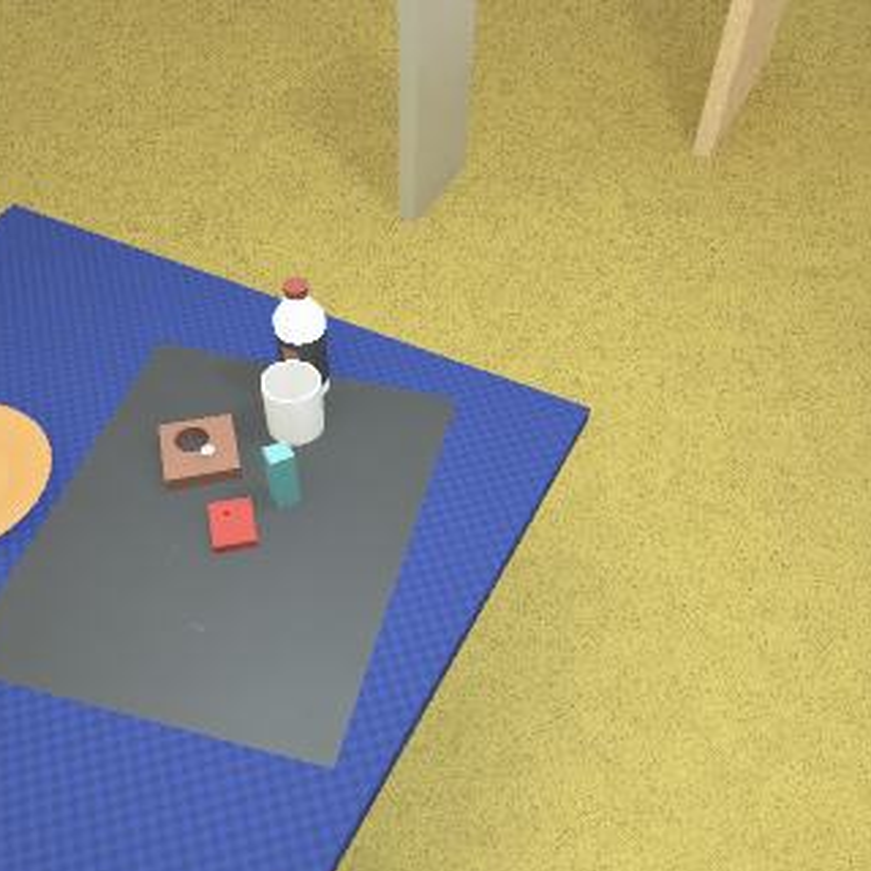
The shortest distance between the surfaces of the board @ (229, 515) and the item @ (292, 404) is 10 cm.
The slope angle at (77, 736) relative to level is 0°.
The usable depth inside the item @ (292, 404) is 7 cm.
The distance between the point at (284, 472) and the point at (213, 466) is 11 cm.
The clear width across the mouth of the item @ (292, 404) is 7 cm.
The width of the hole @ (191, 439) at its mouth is 4 cm.
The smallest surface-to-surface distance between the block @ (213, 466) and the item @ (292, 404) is 4 cm.
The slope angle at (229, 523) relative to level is 0°.
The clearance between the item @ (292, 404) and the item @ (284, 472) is 7 cm.
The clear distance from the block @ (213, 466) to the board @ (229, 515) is 4 cm.
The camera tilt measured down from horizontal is 47°.
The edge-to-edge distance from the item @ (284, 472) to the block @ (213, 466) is 4 cm.
